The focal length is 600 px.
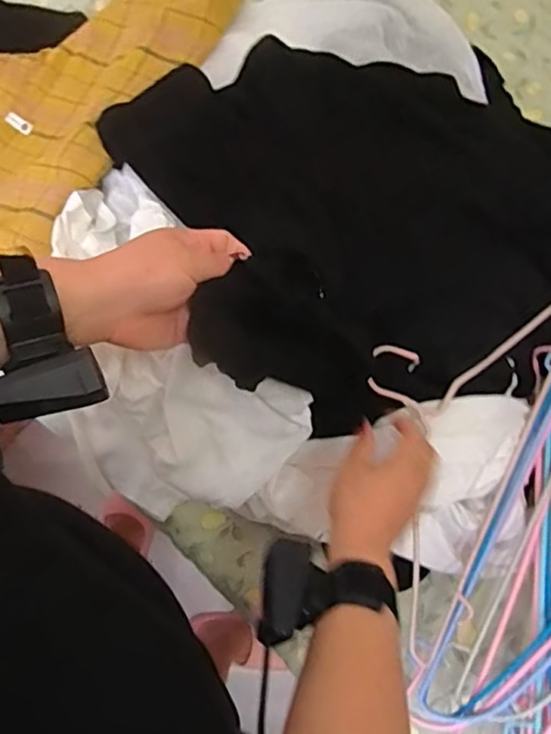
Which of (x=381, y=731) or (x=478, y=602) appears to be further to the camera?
(x=478, y=602)

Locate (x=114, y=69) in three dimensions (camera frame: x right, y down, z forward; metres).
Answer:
(-0.210, -0.388, 0.811)

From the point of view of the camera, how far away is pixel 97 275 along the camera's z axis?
392 millimetres

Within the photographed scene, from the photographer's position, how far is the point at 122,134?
695 mm

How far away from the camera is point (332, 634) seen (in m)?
0.377

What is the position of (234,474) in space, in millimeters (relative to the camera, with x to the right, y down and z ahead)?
(-44, 117, 651)

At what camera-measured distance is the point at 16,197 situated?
0.748 meters

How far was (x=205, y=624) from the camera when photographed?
115.9cm

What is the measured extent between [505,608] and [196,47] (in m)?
0.725

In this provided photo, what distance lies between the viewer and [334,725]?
32.3cm

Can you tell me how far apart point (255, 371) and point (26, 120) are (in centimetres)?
56.5

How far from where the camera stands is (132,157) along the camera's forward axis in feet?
2.278

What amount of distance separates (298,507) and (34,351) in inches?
13.84

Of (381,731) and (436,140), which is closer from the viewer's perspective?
(381,731)

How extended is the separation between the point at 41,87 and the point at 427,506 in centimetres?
74.5

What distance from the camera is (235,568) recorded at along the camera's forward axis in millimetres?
701

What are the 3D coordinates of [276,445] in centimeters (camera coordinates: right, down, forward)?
(0.1, 8.4, 64.0)

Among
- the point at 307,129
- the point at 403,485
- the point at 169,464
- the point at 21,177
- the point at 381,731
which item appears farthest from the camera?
the point at 21,177

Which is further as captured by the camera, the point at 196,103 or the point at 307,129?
the point at 196,103

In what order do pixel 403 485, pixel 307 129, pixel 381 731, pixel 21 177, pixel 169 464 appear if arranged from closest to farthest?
1. pixel 381 731
2. pixel 403 485
3. pixel 307 129
4. pixel 169 464
5. pixel 21 177

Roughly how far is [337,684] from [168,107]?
0.605m

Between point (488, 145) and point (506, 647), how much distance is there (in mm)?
548

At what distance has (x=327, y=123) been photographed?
1.933 feet
